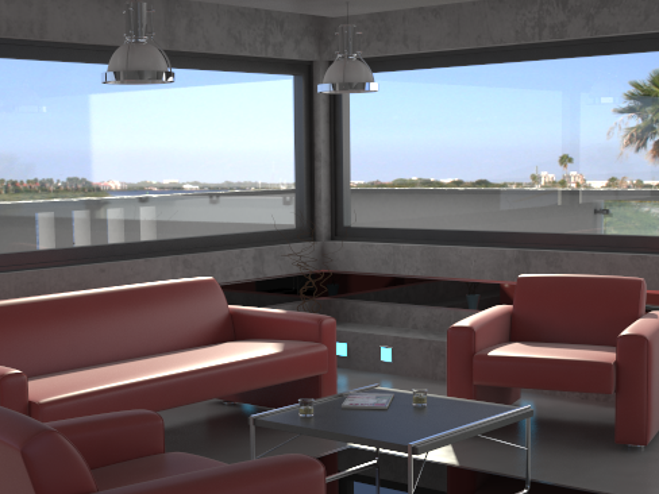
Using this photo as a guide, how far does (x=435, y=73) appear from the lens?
9455mm

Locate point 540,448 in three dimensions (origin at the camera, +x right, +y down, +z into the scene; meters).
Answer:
(1.20, 1.15, 6.84)

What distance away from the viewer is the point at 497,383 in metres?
6.96

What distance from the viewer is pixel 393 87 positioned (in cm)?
971

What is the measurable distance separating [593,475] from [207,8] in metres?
4.56

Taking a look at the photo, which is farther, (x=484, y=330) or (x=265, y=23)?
(x=265, y=23)

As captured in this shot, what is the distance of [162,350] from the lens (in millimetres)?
7416

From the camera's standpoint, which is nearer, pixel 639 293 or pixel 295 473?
pixel 295 473

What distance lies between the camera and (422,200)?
31.5ft

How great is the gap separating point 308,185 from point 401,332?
1.55 metres

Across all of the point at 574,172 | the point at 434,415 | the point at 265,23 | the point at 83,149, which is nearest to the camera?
the point at 434,415

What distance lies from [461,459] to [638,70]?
331 centimetres

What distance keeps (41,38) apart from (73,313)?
6.35ft

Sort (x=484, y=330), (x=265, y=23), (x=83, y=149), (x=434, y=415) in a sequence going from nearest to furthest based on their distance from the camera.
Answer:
1. (x=434, y=415)
2. (x=484, y=330)
3. (x=83, y=149)
4. (x=265, y=23)

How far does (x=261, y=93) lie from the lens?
31.5 ft

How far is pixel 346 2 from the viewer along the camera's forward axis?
7.64 metres

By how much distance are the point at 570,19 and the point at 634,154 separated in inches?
40.9

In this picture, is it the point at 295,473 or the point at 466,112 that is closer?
the point at 295,473

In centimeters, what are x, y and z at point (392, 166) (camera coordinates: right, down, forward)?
(50, -65, 977)

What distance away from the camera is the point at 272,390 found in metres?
7.77

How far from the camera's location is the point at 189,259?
29.0 ft

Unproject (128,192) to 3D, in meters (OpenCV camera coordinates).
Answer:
(-1.44, -0.39, 8.54)

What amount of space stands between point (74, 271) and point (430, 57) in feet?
10.8
